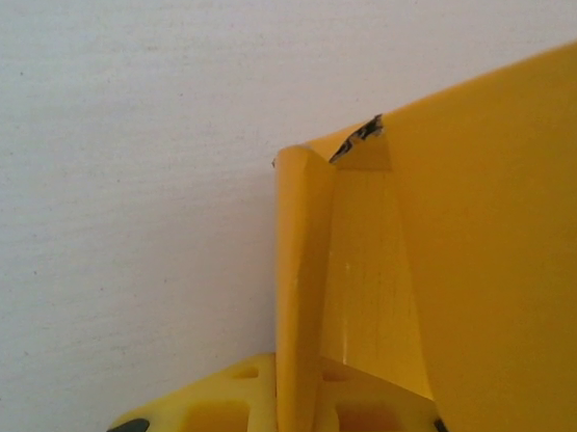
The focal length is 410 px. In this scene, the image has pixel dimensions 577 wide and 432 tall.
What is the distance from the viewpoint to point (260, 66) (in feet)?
0.34

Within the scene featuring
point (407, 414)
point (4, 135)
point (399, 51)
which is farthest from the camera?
point (399, 51)

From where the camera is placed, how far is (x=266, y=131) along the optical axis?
0.336 ft

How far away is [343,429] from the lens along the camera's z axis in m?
0.07

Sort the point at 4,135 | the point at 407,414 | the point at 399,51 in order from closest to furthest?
the point at 407,414 → the point at 4,135 → the point at 399,51

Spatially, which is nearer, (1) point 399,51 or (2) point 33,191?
(2) point 33,191

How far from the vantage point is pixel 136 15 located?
9.5 centimetres

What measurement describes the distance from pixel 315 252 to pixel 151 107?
2.30 inches

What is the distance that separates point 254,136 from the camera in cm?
10.1

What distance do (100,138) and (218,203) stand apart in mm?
31

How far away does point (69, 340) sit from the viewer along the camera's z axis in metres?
0.09

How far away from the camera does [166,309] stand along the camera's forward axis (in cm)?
9.5

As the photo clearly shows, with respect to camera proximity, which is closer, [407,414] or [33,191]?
[407,414]

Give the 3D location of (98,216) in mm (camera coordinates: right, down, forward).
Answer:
(-44, 0, 92)

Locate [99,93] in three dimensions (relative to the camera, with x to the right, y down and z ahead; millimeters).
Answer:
(-43, -28, 92)

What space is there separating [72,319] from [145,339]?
17 millimetres

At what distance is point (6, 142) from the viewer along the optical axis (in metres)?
0.09

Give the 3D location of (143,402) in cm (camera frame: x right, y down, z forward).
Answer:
(-3.4, 4.4, 9.3)

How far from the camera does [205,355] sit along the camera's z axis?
9.7 cm

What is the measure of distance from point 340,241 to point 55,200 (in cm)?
6.7

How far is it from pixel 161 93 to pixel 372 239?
0.206ft

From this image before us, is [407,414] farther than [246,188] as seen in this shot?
No
